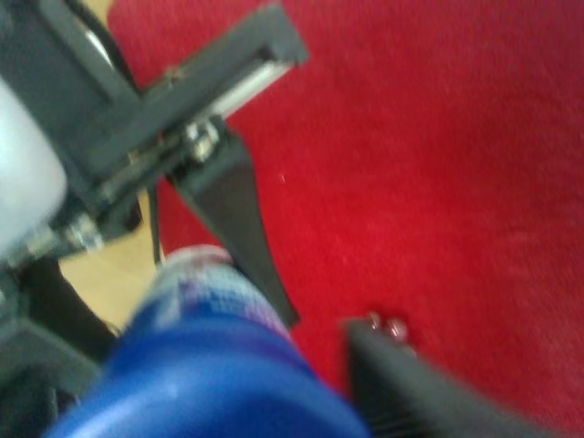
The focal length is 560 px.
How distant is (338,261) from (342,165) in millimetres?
90

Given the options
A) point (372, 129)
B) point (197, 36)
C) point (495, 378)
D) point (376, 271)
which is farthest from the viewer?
point (197, 36)

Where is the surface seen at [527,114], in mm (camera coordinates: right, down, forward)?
(192, -97, 470)

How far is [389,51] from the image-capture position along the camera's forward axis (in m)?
0.528

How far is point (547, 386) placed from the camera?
0.404 m

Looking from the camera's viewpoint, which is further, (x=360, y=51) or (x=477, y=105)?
(x=360, y=51)

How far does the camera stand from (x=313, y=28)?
56.3cm

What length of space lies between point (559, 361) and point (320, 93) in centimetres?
31.0

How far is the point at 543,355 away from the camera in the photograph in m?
0.411

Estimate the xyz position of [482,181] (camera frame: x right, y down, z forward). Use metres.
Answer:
(0.153, -0.041, 0.465)

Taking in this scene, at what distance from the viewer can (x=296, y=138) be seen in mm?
531

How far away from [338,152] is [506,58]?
16.5cm

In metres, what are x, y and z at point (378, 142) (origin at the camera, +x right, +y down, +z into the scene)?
(0.073, -0.079, 0.504)

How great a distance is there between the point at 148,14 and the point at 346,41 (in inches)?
8.69

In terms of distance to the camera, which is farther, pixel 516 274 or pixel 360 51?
pixel 360 51

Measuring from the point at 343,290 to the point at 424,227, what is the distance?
3.38 inches

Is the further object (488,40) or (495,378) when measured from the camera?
(488,40)

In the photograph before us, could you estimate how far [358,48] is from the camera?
540 millimetres

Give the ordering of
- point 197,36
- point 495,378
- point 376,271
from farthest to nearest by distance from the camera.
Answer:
point 197,36 > point 376,271 > point 495,378

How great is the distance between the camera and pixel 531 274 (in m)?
0.431

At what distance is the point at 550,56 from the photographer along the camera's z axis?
0.479m

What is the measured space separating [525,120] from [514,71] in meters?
0.048

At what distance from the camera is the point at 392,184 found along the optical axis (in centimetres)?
48.7
